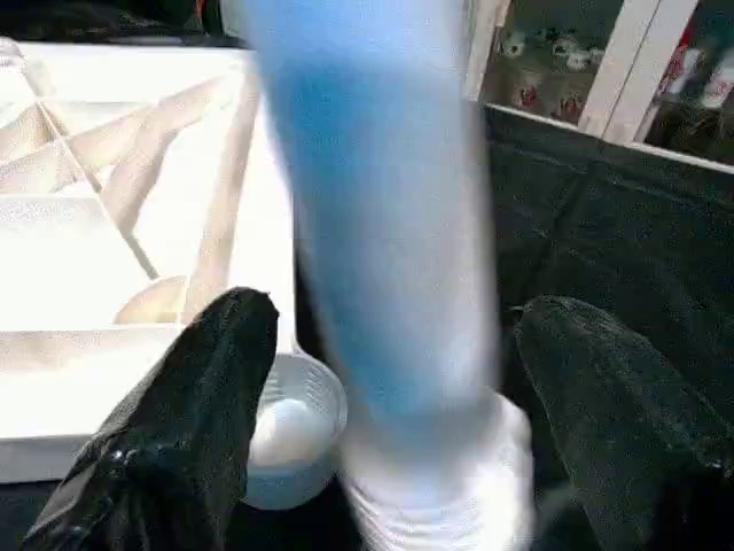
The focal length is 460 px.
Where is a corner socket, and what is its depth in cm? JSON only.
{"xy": [288, 431], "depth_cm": 19.1}
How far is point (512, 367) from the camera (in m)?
0.24
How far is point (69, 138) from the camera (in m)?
0.35
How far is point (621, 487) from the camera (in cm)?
6.8
